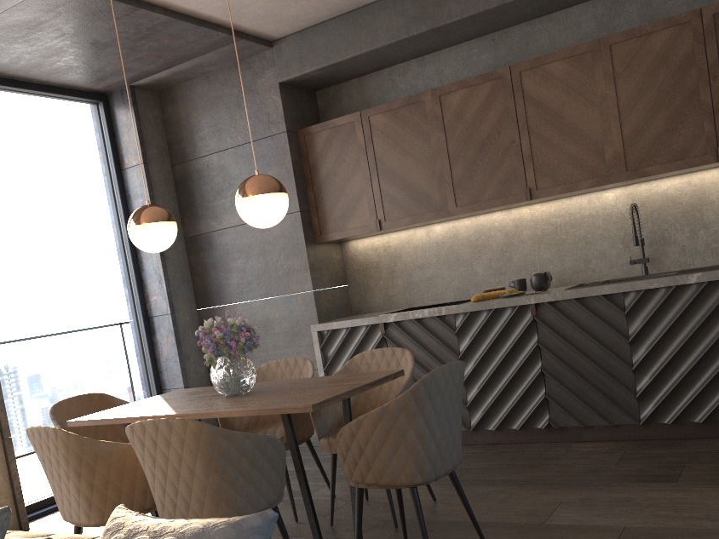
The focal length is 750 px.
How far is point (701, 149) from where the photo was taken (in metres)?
4.40

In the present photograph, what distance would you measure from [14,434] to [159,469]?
2797mm

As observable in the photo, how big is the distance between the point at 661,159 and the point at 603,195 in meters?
0.57

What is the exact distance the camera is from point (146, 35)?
5.05 meters

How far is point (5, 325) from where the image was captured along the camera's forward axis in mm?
5094

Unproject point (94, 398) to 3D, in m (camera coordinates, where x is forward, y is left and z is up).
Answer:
(4.24, 1.51, -0.74)

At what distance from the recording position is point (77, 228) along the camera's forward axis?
573 cm

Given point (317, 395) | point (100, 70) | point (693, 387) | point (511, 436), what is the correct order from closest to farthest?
point (317, 395)
point (693, 387)
point (511, 436)
point (100, 70)

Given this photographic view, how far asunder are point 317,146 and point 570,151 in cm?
190

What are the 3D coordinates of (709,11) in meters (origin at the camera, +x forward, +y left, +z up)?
(4.34, -1.95, 1.43)

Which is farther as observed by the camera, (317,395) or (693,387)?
(693,387)

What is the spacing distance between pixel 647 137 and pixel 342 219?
2.19 meters

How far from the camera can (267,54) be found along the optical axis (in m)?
5.74

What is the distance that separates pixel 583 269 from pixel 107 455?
340cm

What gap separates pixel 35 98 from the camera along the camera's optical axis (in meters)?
5.62

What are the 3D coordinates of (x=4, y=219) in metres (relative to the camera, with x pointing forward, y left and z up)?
(5.24, 2.43, 0.34)

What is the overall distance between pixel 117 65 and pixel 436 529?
13.0 feet

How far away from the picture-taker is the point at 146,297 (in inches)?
241

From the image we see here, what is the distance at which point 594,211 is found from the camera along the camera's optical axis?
5.06 metres

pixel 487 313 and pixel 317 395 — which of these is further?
pixel 487 313

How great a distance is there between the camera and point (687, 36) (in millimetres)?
4407

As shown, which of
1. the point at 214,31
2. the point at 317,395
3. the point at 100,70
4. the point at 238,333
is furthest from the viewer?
the point at 100,70

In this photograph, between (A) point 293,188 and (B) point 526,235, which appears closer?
(B) point 526,235
